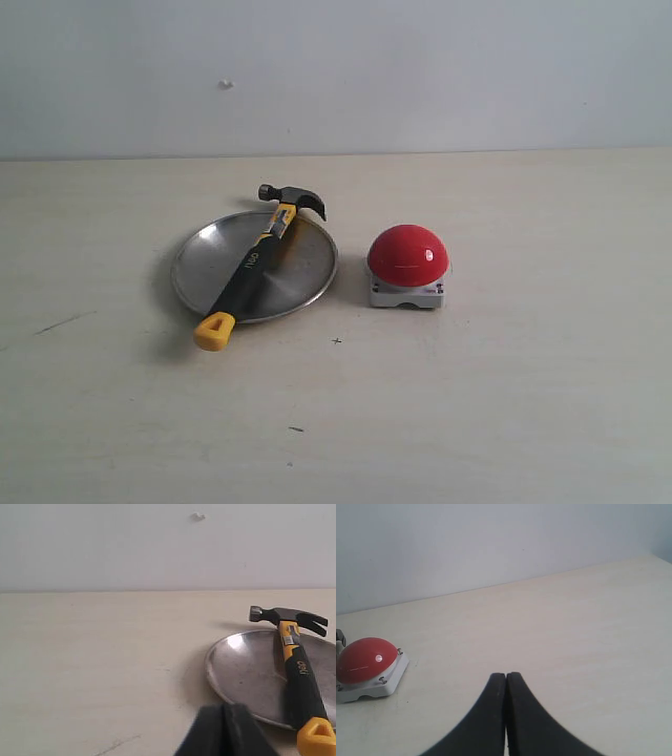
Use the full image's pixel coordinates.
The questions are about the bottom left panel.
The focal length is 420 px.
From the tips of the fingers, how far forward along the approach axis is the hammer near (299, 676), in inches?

11.2 in ahead.

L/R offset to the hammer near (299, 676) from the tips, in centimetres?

It's 8.3 cm to the right.

